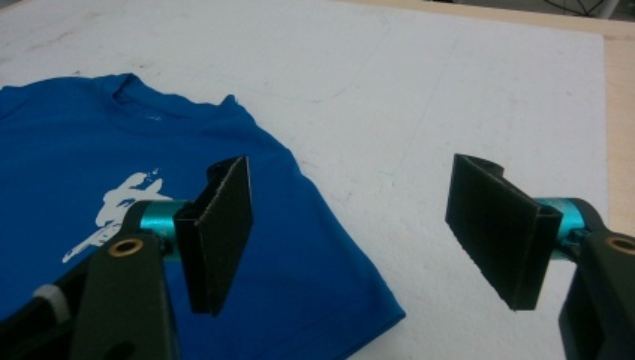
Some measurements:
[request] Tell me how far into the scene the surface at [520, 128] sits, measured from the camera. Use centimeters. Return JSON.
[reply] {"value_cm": 23.8}
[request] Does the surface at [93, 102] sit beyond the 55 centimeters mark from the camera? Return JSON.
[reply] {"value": false}
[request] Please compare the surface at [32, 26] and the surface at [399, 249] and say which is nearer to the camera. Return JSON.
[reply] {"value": "surface at [399, 249]"}
